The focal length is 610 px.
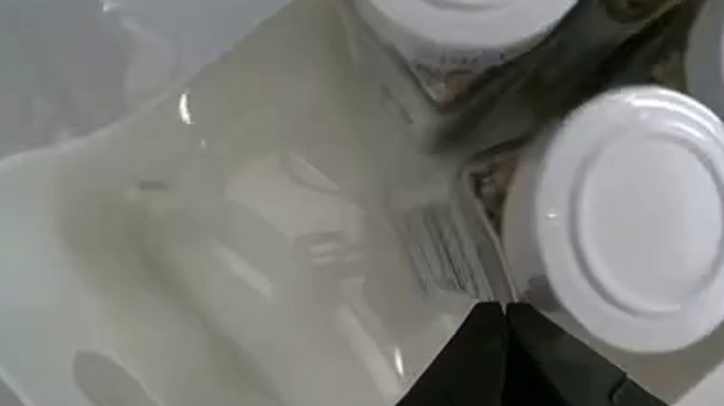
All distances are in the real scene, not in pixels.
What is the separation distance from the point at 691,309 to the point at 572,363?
43 millimetres

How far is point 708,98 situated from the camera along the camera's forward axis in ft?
0.347

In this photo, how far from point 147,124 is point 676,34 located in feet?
0.561

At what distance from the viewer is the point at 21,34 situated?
22.5 centimetres

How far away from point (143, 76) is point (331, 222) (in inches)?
3.21

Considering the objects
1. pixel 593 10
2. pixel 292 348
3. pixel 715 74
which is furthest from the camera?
pixel 292 348

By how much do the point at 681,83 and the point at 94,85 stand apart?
7.41 inches

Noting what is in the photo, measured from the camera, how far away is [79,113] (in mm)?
224

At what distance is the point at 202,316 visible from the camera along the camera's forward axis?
0.219 meters

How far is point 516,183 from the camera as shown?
0.111 metres

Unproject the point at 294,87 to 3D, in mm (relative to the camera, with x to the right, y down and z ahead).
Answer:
(-22, -40, 218)

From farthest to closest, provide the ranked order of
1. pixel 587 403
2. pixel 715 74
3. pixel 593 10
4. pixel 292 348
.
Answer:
1. pixel 292 348
2. pixel 593 10
3. pixel 715 74
4. pixel 587 403

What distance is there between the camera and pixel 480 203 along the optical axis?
13.3 cm

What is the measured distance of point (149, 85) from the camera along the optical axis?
0.223m

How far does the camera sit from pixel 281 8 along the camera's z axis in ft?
0.724

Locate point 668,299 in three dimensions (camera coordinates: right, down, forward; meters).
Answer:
(0.055, 0.017, 0.102)

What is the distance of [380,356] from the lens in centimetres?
21.4

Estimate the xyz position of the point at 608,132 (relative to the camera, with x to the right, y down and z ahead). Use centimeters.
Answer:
(4.3, -1.2, 10.2)

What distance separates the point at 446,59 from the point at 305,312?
0.129 m

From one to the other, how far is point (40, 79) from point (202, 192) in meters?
0.067

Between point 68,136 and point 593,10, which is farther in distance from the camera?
point 68,136

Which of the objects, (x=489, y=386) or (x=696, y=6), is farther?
(x=696, y=6)

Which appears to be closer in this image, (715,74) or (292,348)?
(715,74)
